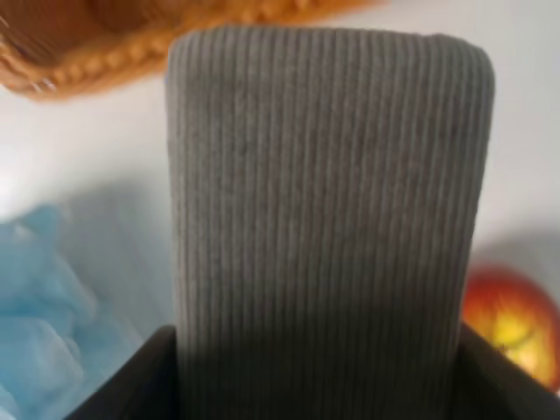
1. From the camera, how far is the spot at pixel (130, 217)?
Its depth is about 334 mm.
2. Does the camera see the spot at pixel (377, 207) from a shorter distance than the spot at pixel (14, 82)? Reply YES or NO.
YES
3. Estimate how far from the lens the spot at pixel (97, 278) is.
Roughly 334 mm.
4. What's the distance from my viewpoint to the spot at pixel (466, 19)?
324 mm, roughly.
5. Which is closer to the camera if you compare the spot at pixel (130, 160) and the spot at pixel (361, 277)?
It's the spot at pixel (361, 277).
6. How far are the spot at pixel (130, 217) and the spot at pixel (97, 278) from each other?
About 43 mm, straight-line.
